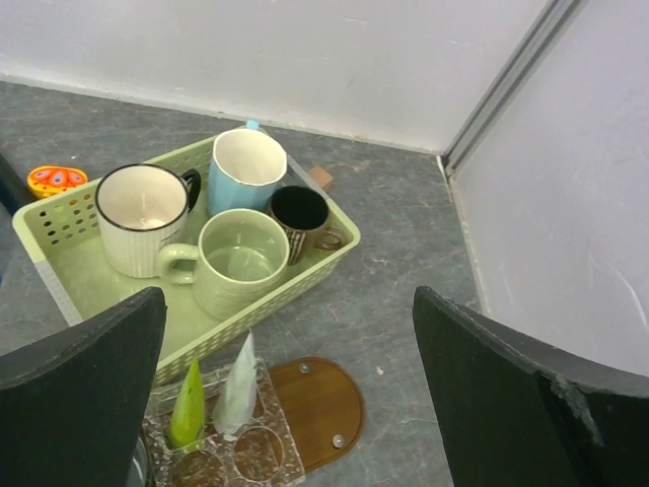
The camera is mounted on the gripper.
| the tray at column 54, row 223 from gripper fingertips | 39 centimeters |
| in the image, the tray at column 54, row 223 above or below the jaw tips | above |
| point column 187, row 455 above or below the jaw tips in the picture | below |
